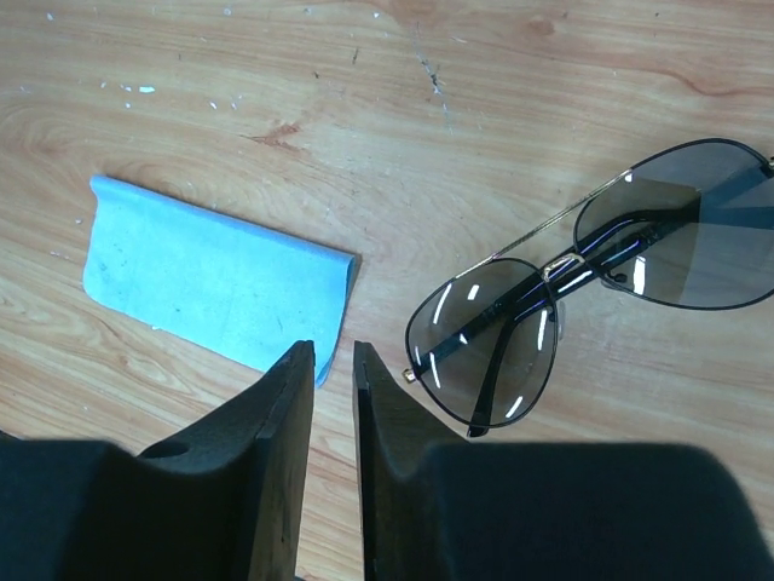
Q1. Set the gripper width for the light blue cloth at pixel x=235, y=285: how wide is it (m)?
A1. 0.064 metres

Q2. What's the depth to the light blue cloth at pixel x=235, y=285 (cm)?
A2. 24.2 centimetres

